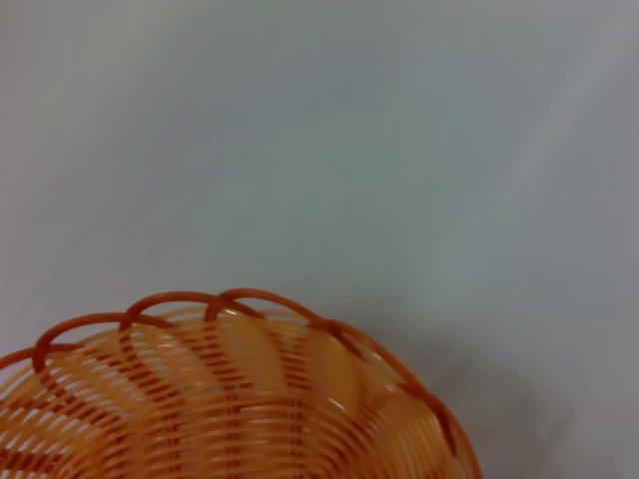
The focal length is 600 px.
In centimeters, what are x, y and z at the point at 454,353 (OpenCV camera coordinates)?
(4.9, 4.3, 23.1)

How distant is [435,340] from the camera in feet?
0.77

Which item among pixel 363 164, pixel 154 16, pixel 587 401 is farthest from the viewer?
pixel 154 16

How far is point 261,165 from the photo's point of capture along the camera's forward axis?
276 mm

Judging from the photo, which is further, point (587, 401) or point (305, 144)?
point (305, 144)

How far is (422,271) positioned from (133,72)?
179 millimetres

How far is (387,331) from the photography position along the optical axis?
0.24 m

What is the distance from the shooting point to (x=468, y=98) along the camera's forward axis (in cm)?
26.5

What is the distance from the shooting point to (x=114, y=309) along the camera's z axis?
26.6 centimetres

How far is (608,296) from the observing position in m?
0.23

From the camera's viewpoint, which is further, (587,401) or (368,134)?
(368,134)

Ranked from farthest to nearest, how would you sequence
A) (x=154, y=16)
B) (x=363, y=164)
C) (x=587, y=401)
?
1. (x=154, y=16)
2. (x=363, y=164)
3. (x=587, y=401)

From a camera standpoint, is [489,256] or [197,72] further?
[197,72]

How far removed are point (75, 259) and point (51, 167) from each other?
0.173 feet

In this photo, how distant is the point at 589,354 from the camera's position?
222 millimetres

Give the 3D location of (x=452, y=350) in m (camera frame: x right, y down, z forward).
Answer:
(0.048, 0.042, 0.232)

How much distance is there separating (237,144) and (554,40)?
0.485 feet

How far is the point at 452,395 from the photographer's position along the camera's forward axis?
22.6 centimetres

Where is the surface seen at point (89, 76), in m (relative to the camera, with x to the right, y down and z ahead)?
(-0.121, -0.084, 0.312)

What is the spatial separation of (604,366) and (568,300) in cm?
2.6

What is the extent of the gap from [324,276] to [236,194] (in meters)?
0.06

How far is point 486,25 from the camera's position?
0.27 meters

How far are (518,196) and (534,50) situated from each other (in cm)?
6.9
